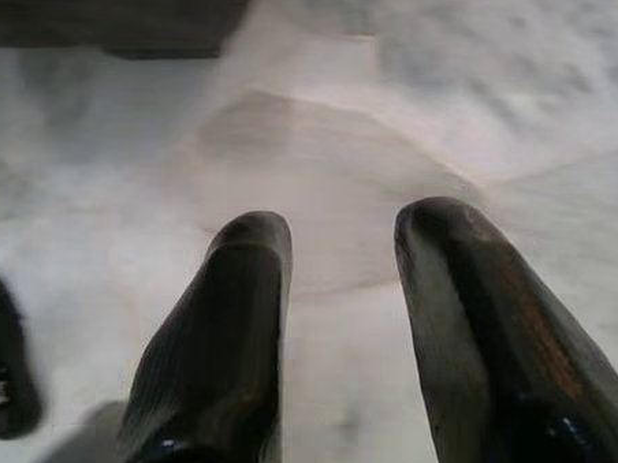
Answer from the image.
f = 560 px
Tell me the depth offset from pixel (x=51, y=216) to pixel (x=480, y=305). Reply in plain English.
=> I'd say -56.0 cm.
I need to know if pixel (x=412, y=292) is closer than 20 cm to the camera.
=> Yep
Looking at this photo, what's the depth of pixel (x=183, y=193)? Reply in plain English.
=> Pixel (x=183, y=193) sits about 63.9 cm away.
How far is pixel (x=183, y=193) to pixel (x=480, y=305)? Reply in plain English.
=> Straight line: 59.7 cm.
